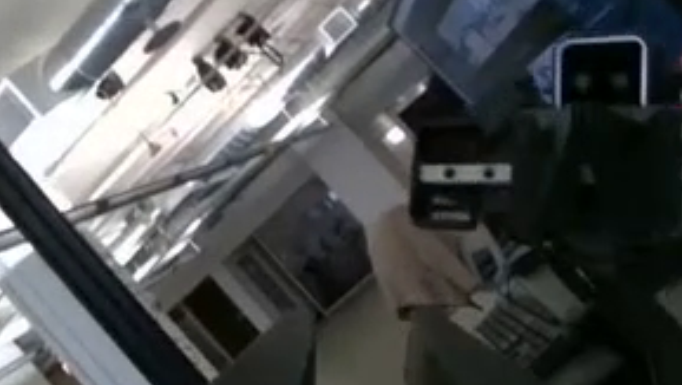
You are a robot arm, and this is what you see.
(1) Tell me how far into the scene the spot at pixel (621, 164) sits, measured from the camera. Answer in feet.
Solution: 1.1
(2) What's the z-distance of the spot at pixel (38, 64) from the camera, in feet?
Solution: 12.5
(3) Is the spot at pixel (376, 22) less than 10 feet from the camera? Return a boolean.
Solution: false
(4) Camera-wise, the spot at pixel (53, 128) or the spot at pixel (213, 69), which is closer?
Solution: spot at pixel (53, 128)
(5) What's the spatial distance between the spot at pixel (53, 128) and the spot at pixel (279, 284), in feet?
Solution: 6.2
